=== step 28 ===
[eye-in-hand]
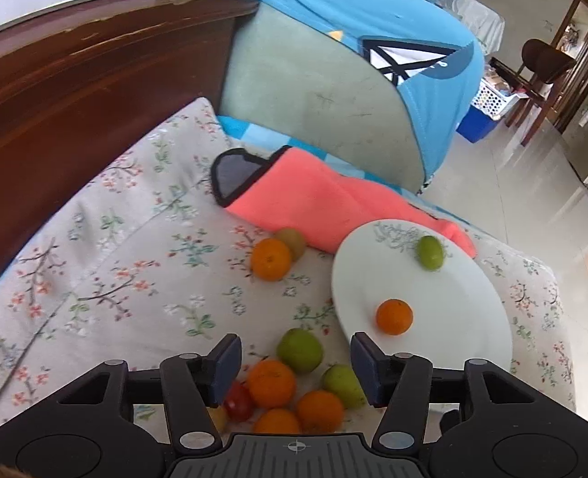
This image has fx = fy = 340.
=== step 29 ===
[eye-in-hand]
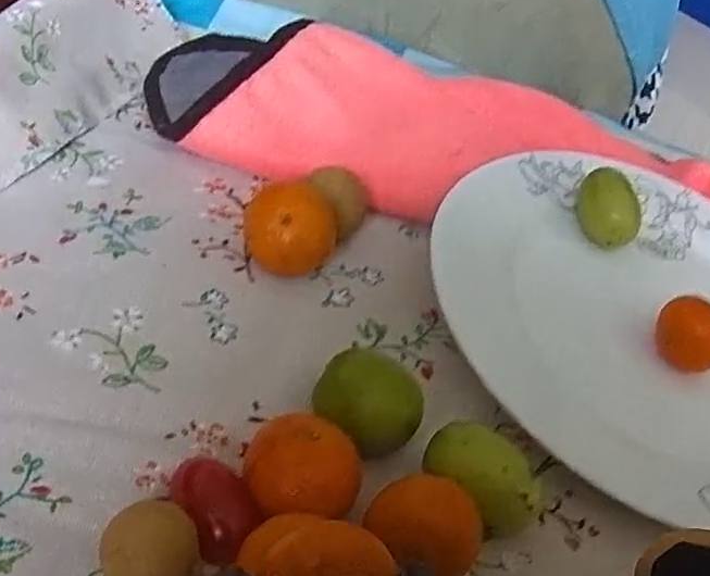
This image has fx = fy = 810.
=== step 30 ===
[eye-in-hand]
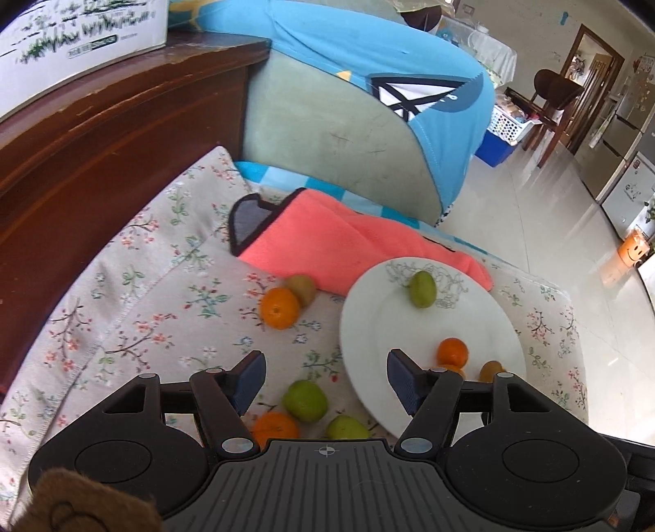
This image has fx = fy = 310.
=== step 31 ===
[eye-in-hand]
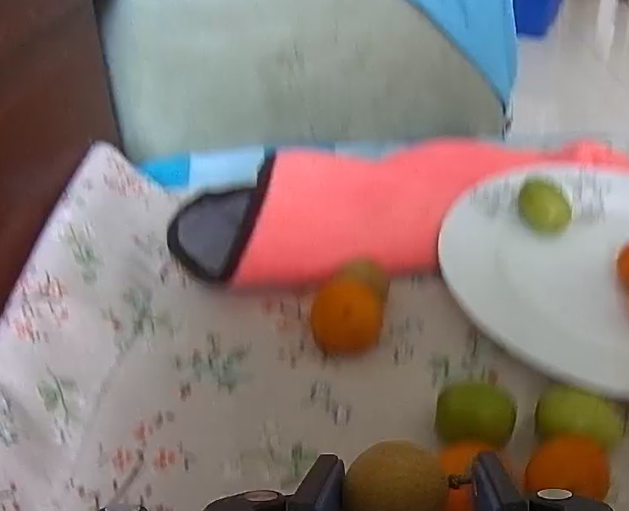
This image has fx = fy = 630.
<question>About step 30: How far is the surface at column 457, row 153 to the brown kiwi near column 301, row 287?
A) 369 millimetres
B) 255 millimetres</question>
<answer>B</answer>
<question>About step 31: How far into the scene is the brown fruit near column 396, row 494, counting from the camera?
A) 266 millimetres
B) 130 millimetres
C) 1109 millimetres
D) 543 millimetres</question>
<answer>B</answer>
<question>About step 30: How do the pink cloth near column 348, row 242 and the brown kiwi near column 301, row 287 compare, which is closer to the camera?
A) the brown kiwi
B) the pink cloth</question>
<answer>A</answer>
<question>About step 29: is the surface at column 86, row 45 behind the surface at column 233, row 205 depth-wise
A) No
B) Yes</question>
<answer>B</answer>
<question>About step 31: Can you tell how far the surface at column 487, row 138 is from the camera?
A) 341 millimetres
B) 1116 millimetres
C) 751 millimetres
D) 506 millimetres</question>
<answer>D</answer>
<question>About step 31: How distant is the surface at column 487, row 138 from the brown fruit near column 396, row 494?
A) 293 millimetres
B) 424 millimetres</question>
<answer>B</answer>
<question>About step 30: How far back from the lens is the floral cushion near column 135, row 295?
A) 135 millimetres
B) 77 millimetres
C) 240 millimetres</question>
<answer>C</answer>
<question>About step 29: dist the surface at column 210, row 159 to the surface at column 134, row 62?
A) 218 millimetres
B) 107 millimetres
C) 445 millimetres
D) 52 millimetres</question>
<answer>B</answer>
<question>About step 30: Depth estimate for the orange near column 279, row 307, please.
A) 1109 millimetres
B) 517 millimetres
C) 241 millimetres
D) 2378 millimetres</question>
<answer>C</answer>
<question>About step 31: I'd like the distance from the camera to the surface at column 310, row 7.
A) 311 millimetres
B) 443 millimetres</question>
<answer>B</answer>
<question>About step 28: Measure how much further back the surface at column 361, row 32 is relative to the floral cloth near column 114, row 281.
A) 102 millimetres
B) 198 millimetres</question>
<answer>A</answer>
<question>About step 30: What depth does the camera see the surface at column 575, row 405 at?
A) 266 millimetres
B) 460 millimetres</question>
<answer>A</answer>
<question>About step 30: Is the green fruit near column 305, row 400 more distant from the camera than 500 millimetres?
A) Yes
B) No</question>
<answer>B</answer>
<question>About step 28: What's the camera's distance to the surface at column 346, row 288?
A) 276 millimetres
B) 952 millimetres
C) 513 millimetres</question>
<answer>A</answer>
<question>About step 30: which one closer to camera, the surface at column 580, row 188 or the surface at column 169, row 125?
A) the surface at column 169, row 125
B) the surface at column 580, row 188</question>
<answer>A</answer>
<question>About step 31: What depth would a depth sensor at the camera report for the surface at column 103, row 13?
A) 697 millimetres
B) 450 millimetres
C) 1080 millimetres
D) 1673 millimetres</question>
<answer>B</answer>
